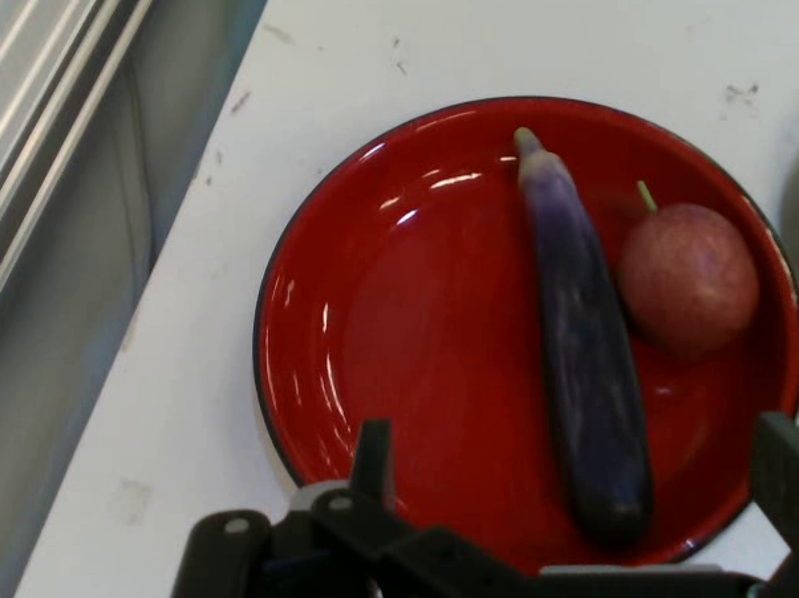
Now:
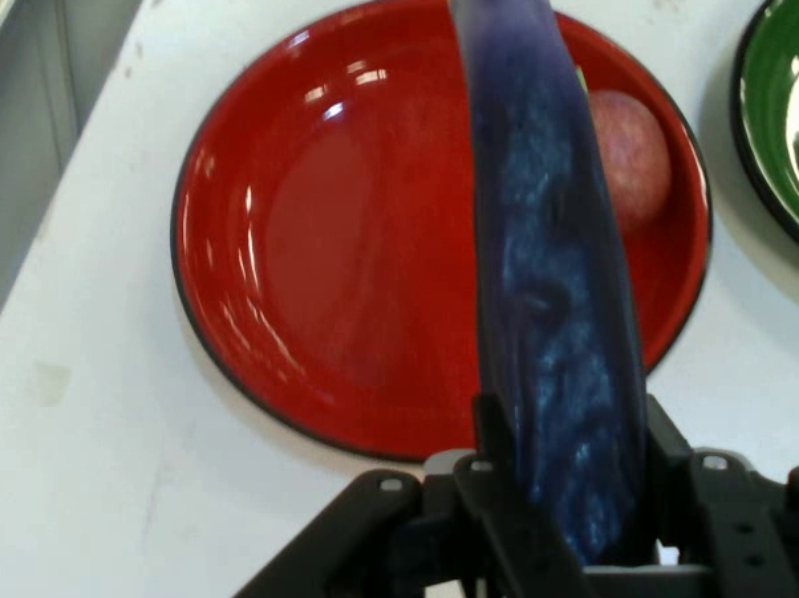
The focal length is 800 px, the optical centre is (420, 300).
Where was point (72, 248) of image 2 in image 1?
[155, 359]
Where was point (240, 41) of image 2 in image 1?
[315, 149]
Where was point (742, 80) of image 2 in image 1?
out of view
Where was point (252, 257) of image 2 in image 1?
[330, 369]
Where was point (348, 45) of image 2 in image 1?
[422, 151]
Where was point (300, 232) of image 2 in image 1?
[378, 340]
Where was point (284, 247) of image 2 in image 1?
[362, 356]
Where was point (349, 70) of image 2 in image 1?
[423, 176]
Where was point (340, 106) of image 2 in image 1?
[414, 213]
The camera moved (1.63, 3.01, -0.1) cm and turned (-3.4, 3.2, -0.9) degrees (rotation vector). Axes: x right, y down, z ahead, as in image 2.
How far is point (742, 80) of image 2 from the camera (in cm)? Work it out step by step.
Match in image 1: out of view, so can't triangulate
Depth by eye ≈ 39.2 cm
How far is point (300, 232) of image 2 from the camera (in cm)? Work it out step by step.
Match in image 1: (378, 340)
Lens distortion: small
Corrected for the turn = (378, 340) rotated by (3.4, -3.2, 0.9) degrees = (333, 292)
Parallax in y = 292 − 232 = 60 px
Pixels from centre = 292 − 300 = -8 px
Depth = (focal length × move down − pixels from centre × move ahead) ÷ parallax = (800 × 3.01 − (-8) × (-0.1)) ÷ 60 = (2408 − 0.8) ÷ 60 = 2407.2 ÷ 60 = 40.1 cm
